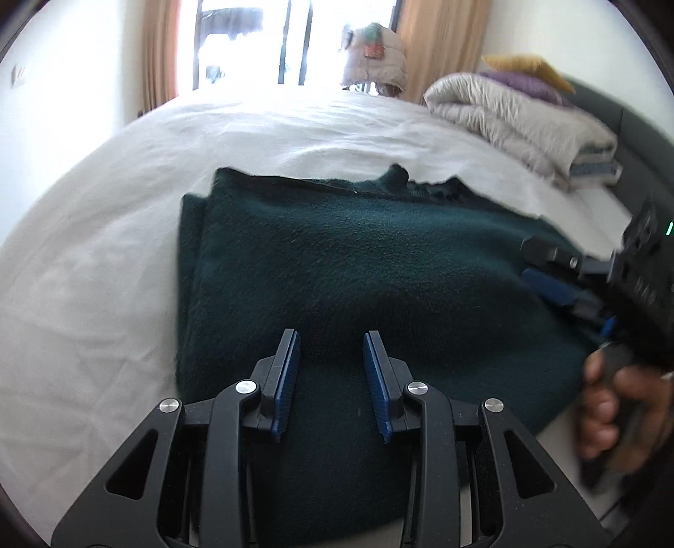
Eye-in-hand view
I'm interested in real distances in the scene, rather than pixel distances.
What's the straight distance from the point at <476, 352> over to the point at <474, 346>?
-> 4 mm
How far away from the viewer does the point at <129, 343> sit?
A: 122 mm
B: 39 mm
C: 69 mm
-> A
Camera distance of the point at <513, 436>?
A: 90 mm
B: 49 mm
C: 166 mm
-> B
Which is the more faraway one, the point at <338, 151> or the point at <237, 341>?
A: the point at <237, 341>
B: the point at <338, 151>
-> B
